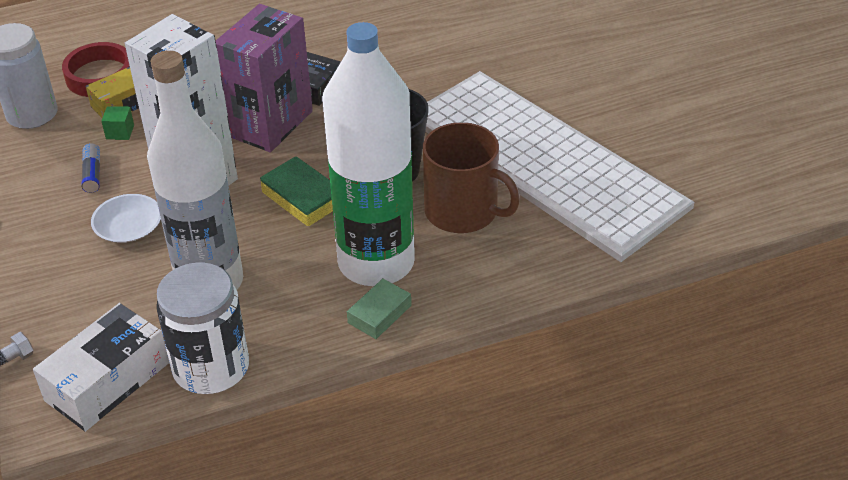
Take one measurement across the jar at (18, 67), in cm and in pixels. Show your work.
Real span ≈ 13.3 cm
Edge pixels: (6, 24), (35, 127)
Span in the image = √((35 - 6)² + (127 - 24)²) = 107 px
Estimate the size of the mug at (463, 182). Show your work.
Real span ≈ 12.7 cm
Edge pixels: (440, 126), (482, 227)
Span in the image = √((482 - 440)² + (227 - 126)²) = 109 px
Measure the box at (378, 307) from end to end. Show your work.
Real span ≈ 6.6 cm
Edge pixels: (357, 328), (400, 288)
Span in the image = √((400 - 357)² + (328 - 288)²) = 59 px
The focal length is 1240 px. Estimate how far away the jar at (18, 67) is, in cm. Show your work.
Depth = focal length × real span / span in the image = 1240 × 13.3 / 107 = 154.1 cm
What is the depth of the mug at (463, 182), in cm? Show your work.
Depth = focal length × real span / span in the image = 1240 × 12.7 / 109 = 144.5 cm
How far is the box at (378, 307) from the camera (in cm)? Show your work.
Depth = focal length × real span / span in the image = 1240 × 6.6 / 59 = 138.7 cm
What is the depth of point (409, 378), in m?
2.37
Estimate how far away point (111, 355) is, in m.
1.25
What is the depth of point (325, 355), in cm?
131.8
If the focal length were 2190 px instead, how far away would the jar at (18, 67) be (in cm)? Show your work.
Depth = focal length × real span / span in the image = 2190 × 13.3 / 107 = 272.2 cm
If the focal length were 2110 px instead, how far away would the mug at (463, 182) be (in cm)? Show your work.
Depth = focal length × real span / span in the image = 2110 × 12.7 / 109 = 245.8 cm
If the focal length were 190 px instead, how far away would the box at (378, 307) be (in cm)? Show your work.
Depth = focal length × real span / span in the image = 190 × 6.6 / 59 = 21.3 cm
